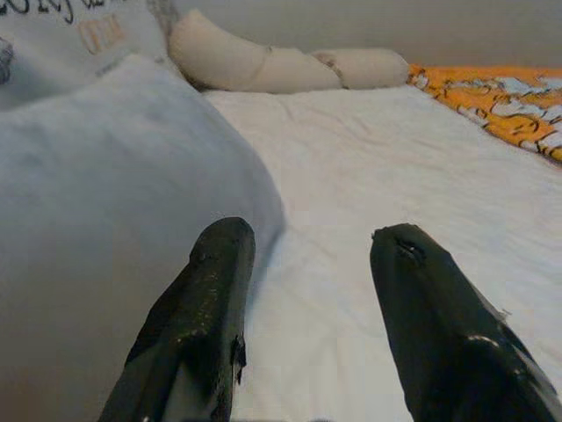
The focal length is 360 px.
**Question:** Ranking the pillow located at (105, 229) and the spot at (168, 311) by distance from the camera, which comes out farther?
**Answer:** The pillow located at (105, 229) is more distant.

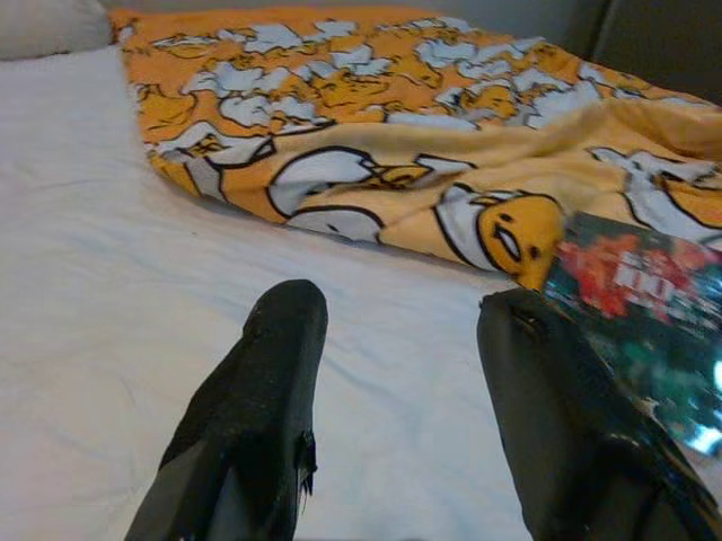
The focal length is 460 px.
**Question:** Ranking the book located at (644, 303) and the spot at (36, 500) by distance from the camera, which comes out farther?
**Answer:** The book located at (644, 303) is more distant.

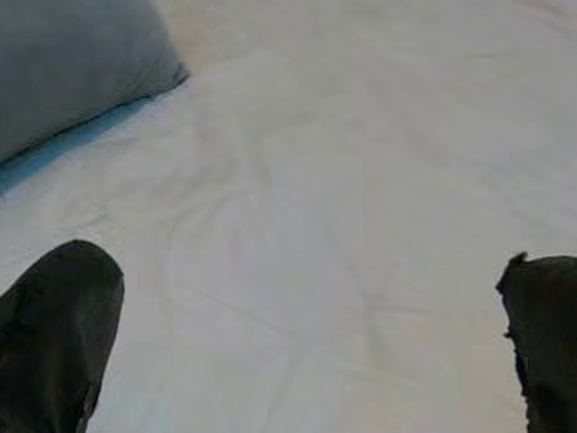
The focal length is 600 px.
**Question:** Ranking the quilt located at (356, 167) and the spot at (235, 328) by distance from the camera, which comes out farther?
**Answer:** The quilt located at (356, 167) is more distant.

